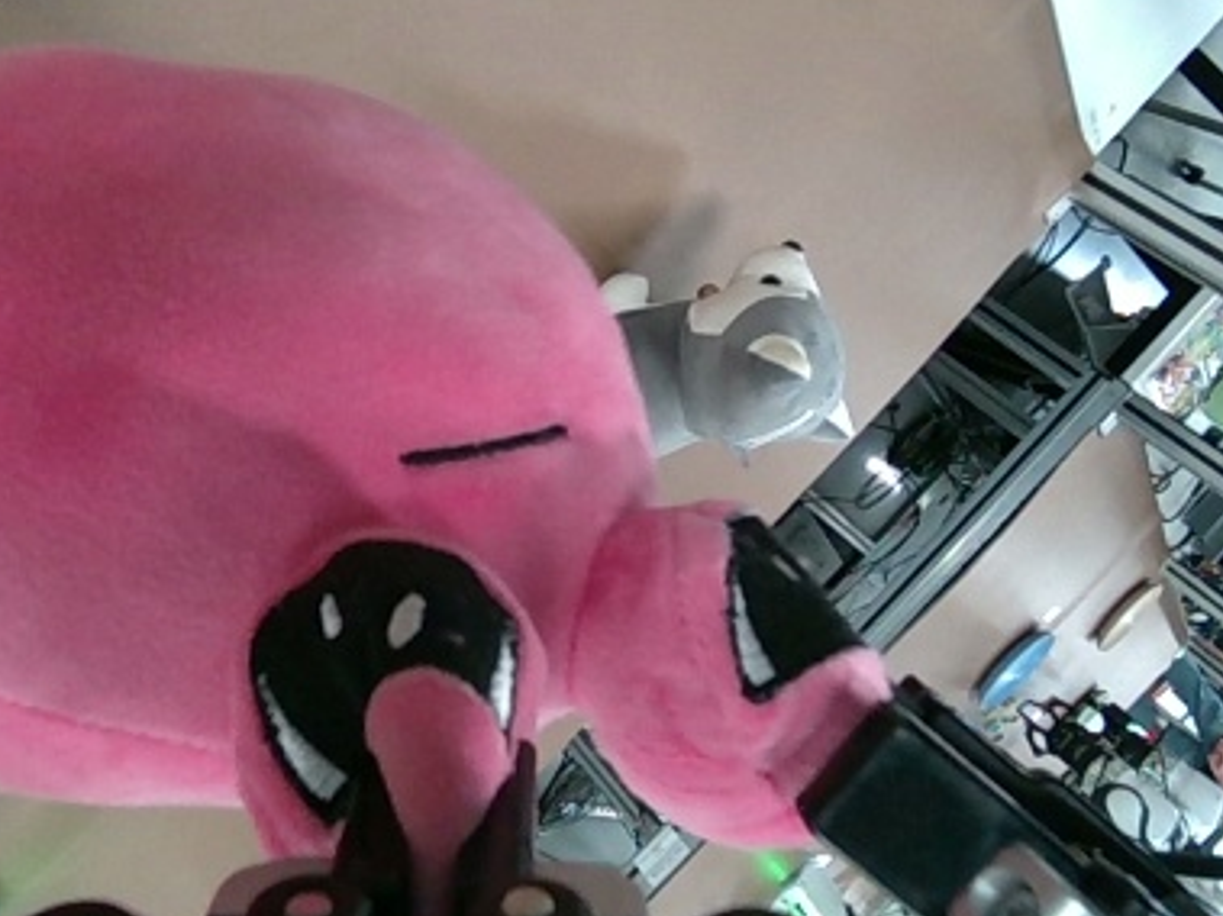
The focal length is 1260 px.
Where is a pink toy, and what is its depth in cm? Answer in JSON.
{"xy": [98, 427], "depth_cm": 19.0}
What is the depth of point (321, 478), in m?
0.195
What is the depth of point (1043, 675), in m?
2.419
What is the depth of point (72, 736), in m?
0.187
